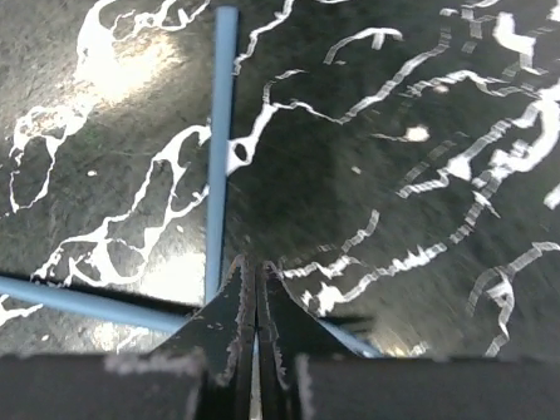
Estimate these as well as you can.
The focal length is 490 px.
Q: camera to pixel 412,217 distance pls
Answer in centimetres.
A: The camera is 19.0cm from pixel 412,217.
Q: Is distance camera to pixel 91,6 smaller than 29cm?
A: Yes
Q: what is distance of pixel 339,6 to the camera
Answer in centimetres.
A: I'd say 17.6cm.
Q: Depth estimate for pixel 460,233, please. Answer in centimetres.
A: Somewhere near 19.2cm.
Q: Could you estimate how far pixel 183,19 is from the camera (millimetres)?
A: Estimated at 175mm.
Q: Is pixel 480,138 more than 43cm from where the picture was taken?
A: No
